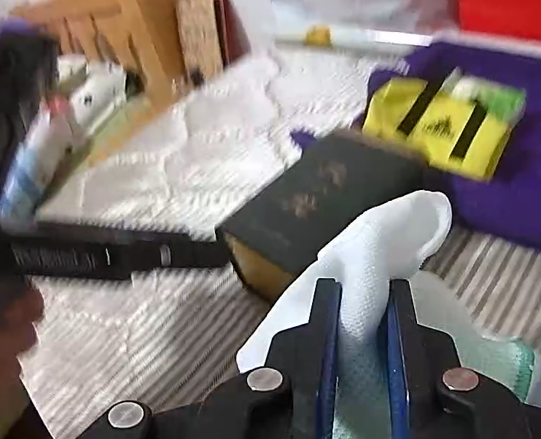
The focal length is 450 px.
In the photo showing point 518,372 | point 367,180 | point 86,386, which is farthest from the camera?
point 86,386

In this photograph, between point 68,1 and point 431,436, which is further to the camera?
point 68,1

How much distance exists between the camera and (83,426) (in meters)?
0.26

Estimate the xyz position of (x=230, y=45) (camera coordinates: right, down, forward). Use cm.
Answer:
(-10.3, -39.1, 96.9)

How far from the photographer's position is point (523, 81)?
36.6 cm

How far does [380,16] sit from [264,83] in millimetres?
165

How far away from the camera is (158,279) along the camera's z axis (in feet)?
1.12

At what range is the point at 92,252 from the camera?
0.17 metres

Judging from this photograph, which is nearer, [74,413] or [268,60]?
[74,413]

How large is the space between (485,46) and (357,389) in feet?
1.32

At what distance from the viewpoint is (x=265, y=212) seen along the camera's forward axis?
0.26m

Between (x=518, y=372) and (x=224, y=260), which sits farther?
(x=224, y=260)

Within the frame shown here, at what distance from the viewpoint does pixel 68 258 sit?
164 mm

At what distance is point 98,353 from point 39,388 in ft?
0.20

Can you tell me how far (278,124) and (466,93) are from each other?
0.19m

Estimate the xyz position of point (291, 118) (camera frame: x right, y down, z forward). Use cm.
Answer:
(2.0, -10.5, 45.9)

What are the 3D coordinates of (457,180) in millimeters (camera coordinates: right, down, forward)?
(120, -24, 271)

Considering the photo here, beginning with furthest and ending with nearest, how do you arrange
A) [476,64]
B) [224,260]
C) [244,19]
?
[244,19], [476,64], [224,260]

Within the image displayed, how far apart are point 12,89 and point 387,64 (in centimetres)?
42.8

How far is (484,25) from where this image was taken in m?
0.46

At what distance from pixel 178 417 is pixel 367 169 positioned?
21.3 centimetres

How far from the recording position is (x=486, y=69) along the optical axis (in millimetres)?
389

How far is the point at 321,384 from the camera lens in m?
0.08
